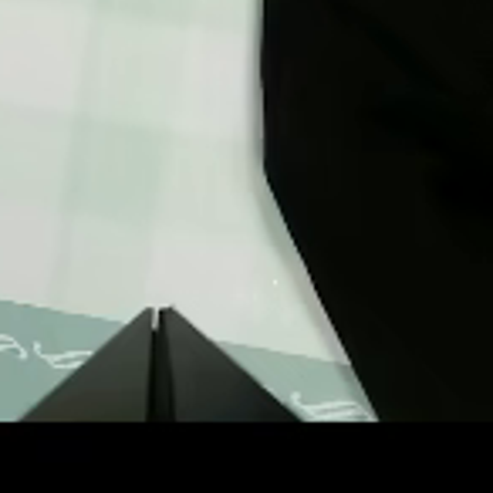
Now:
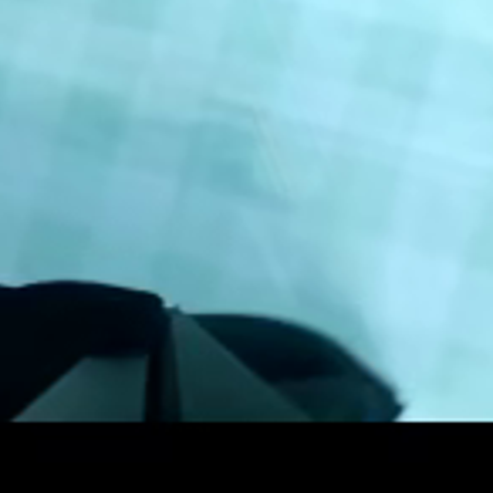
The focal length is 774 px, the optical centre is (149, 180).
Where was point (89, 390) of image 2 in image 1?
on the gripper
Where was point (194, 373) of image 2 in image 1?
on the gripper
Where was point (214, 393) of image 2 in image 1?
on the gripper
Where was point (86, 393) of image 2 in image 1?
on the gripper
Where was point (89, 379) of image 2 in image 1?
on the gripper
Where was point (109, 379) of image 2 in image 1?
on the gripper
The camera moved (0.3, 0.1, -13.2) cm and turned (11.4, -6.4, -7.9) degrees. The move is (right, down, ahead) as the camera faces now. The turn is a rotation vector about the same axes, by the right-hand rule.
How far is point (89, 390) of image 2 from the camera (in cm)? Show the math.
Same point in image 1: it moves with the camera, so can't triangulate
Depth ≈ 14.2 cm
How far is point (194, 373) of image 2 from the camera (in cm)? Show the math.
Same point in image 1: it moves with the camera, so can't triangulate
Depth ≈ 15.2 cm
